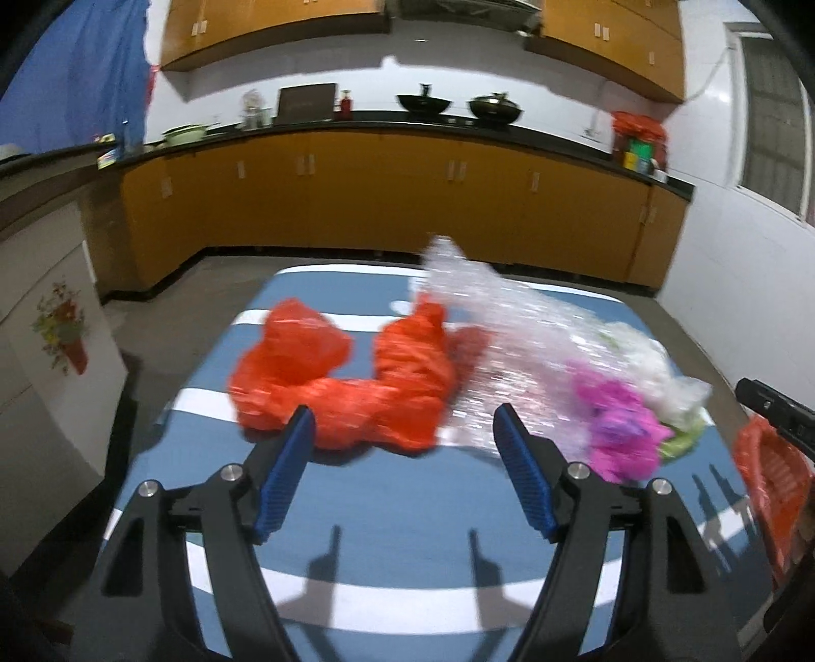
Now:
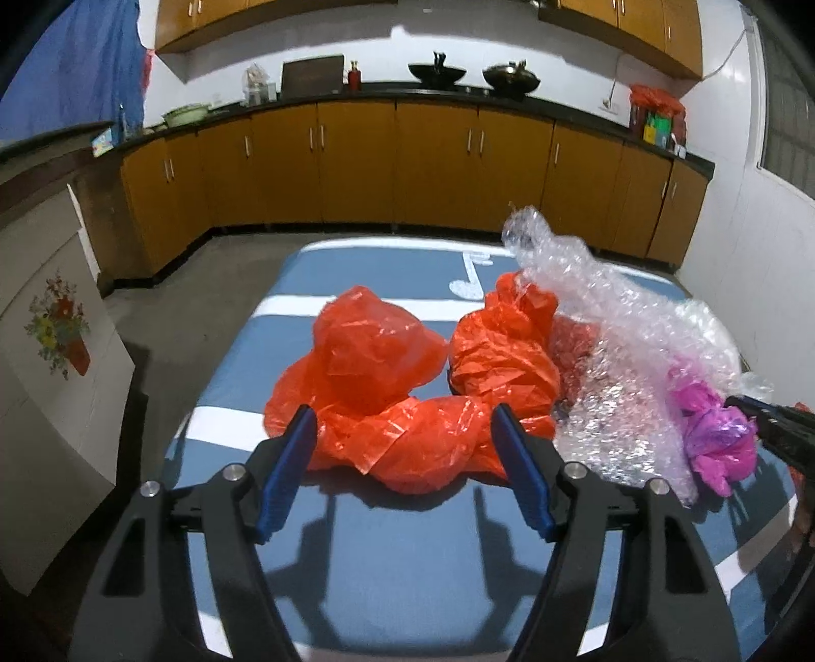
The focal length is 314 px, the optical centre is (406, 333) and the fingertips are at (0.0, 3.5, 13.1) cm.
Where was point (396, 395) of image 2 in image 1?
[316, 374]
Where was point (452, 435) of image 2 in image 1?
[353, 404]
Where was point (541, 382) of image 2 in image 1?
[432, 372]
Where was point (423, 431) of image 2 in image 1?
[330, 398]
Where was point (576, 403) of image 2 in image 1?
[467, 392]
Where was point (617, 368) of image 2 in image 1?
[510, 366]
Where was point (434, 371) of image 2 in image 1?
[344, 359]
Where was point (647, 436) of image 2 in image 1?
[538, 424]
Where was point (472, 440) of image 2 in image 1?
[371, 412]
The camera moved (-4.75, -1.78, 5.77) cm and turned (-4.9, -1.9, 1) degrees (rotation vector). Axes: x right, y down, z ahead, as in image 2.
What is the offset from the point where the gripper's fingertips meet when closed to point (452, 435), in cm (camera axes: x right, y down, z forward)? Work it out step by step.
Match in image 1: (353, 404)
Lens distortion: small
With the camera's turn undone = (353, 404) rotated by (4.9, 1.9, -1) degrees = (365, 377)
Shift in x = 365 - 452 = -87 px
Pixels from centre = 365 - 406 = -41 px
Depth = (focal length · move right - pixels from centre · move ahead) / shift = (314 · (-4.75) - (-41) · 5.77) / (-87) = (-1491.5 - (-236.57)) / (-87) = -1254.93 / (-87) = 14.4 cm
Right of the camera ≈ 2.2 cm
Down from the camera ≈ 4.9 cm
From the fingertips = (right, down, depth) - fingertips = (2.2, 4.9, 14.4) - (0.0, 3.5, 13.1) = (2.2, 1.4, 1.3) cm
If I closed now, would that point be between the fingertips? maybe
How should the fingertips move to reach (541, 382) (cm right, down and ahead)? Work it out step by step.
Match in image 1: (432, 372)
Lens distortion: too large to triangulate
Estimated depth ≈ 15.7 cm
Right of the camera ≈ 7.3 cm
Down from the camera ≈ 2.7 cm
From the fingertips = (right, down, depth) - fingertips = (7.3, 2.7, 15.7) - (0.0, 3.5, 13.1) = (7.3, -0.8, 2.6) cm
If I closed now, would that point be between the fingertips? no
